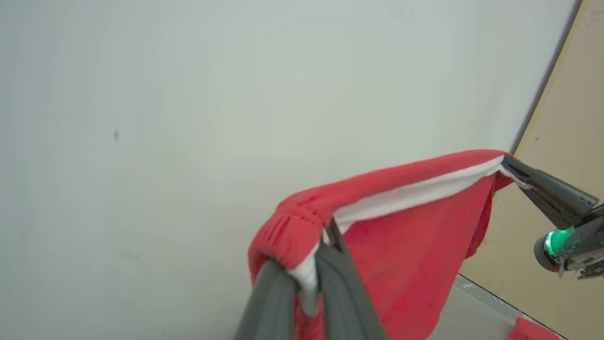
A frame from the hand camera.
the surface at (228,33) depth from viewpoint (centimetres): 29.1
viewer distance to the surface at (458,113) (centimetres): 57.4
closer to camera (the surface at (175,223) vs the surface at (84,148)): surface at (84,148)
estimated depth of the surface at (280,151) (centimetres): 37.5
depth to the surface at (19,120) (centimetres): 22.3
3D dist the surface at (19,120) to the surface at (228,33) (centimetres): 20.3
